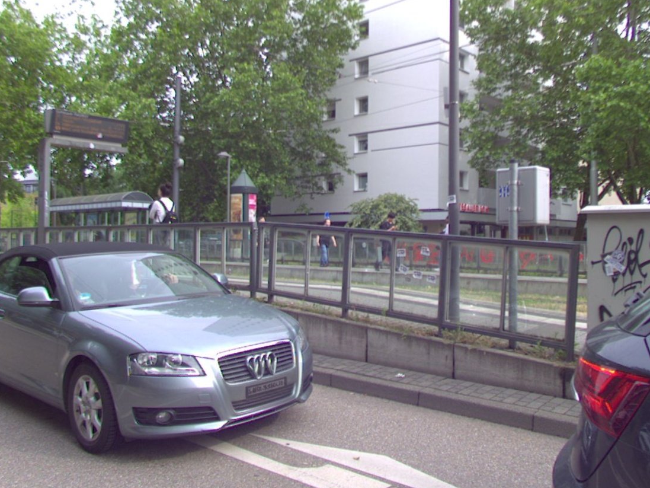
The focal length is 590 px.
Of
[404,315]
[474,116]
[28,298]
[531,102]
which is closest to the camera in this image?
[28,298]

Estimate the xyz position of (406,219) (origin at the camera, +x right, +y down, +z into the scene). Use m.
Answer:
(4.75, -1.39, 33.93)

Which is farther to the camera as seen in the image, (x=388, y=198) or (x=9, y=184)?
(x=9, y=184)

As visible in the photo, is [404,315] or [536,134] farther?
[536,134]

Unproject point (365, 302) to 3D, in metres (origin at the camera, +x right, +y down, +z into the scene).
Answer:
(0.50, 0.69, 7.21)

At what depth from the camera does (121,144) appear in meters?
12.9

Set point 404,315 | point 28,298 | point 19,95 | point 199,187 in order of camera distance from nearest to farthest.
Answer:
point 28,298, point 404,315, point 19,95, point 199,187

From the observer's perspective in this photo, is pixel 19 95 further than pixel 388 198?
Yes

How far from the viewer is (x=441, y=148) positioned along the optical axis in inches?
1549

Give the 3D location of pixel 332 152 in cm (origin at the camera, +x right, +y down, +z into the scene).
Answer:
(59, -605, 3999)

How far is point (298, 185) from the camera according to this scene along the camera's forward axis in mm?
47831

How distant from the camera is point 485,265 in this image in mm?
17255

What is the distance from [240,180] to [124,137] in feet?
67.4

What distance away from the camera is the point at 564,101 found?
32.7 meters

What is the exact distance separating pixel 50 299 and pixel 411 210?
30553 millimetres

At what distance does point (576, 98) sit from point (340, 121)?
1832 centimetres

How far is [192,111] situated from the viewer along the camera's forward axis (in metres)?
37.9

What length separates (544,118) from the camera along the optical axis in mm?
32588

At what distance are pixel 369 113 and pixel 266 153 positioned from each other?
934 cm

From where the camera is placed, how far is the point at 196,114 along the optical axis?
38.3 m

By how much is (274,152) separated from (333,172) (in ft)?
29.6

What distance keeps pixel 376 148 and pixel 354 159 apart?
2.80m

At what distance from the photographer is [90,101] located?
1693 inches
